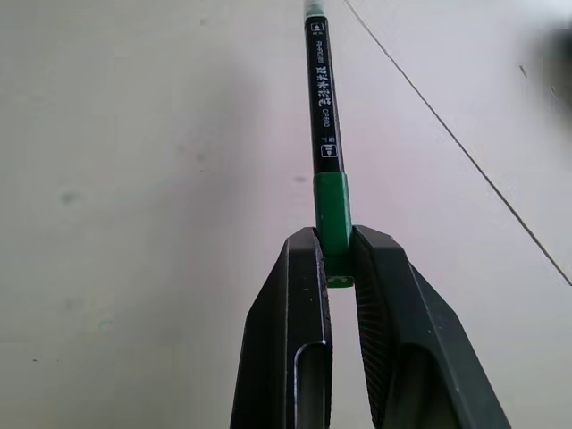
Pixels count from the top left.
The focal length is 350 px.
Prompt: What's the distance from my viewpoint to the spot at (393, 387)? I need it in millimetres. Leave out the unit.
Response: 63

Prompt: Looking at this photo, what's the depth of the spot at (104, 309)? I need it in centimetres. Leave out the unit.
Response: 11.7

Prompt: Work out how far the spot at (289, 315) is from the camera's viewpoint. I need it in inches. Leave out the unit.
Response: 2.4

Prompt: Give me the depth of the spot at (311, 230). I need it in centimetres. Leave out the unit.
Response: 9.5

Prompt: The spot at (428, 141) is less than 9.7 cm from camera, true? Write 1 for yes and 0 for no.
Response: 0

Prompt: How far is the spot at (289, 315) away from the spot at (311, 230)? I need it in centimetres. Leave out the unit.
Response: 3.6

